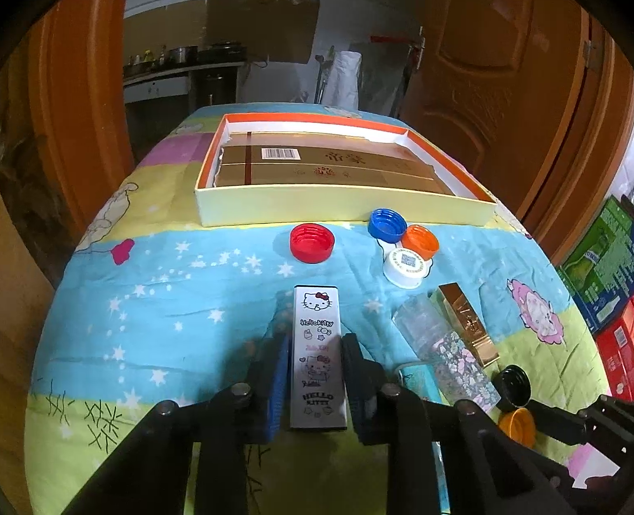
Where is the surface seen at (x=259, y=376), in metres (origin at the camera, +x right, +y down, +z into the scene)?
(-0.022, 0.045, 0.086)

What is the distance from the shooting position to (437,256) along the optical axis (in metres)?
0.192

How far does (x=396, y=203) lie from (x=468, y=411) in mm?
173

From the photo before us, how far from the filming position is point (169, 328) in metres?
0.117

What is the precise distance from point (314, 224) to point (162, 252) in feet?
0.366

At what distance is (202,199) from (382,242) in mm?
136

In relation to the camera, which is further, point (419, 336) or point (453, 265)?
point (453, 265)

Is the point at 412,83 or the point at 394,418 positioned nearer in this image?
the point at 394,418

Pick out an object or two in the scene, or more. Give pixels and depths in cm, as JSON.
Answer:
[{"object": "big flat box", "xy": [340, 208], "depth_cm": 19.5}, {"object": "orange cap", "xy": [421, 242], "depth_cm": 19.1}, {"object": "red cap", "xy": [312, 242], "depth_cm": 17.3}, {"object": "blue cap", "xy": [388, 224], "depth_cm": 19.9}, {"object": "white cap", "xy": [405, 265], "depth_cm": 16.2}, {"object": "white Hello Kitty box", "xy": [318, 358], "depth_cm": 11.0}]

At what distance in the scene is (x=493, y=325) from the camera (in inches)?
5.88

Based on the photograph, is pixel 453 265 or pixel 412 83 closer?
pixel 453 265

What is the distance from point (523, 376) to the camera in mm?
106

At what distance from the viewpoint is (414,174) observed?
0.298m

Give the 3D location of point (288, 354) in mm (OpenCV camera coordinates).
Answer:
(-14, 46, 113)

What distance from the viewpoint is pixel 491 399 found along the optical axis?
9.2cm

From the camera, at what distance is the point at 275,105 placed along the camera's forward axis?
20.57 inches

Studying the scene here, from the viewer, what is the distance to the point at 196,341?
4.56 inches

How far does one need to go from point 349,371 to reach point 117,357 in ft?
0.398
